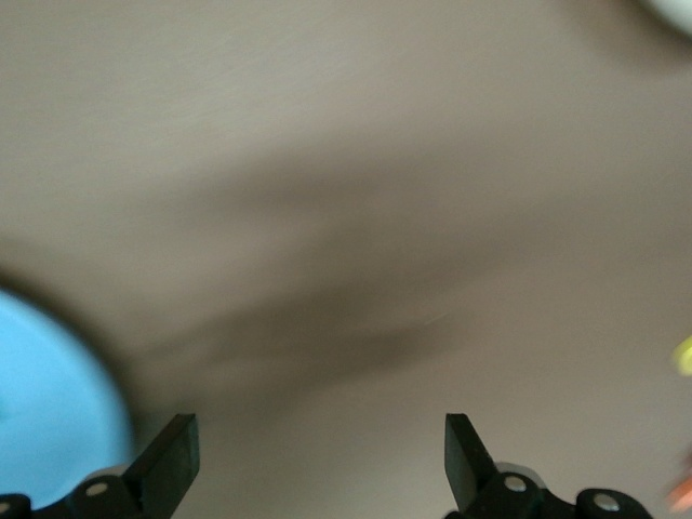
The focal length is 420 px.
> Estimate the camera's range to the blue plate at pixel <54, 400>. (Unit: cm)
It's roughly 23.4 centimetres from the lens.
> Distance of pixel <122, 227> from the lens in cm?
I'd say 22.0 centimetres.
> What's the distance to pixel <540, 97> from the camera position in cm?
Approximately 23.3 centimetres.
